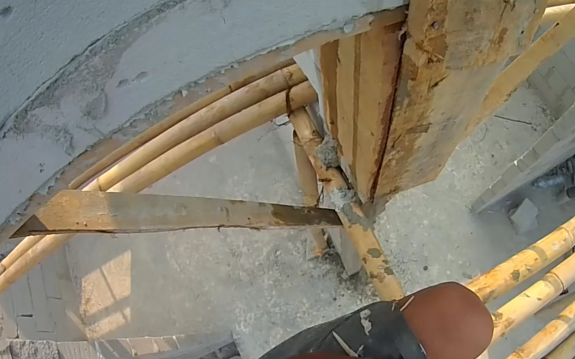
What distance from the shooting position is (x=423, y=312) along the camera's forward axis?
1.035 ft

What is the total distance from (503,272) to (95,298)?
9.869 ft

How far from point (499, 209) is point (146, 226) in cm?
245.9

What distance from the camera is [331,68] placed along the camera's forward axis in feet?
1.614

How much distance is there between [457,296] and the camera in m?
0.318

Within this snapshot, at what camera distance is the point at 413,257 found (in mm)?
2164

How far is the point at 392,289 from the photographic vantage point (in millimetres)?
670

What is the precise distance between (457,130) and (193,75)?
0.462 m

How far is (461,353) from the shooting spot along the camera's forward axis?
290mm

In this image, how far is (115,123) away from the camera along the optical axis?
22.2 cm

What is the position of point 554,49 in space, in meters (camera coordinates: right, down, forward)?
(0.501, -0.290, 0.473)

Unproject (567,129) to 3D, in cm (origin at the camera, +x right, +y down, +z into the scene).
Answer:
(114.1, -27.1, 103.7)

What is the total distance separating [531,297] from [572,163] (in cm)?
253.8

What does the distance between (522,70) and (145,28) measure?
697 millimetres

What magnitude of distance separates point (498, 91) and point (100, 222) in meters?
0.763

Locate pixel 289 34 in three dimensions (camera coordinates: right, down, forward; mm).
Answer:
(-2, -105, 227)

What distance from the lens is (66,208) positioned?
0.354m

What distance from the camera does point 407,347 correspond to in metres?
0.299
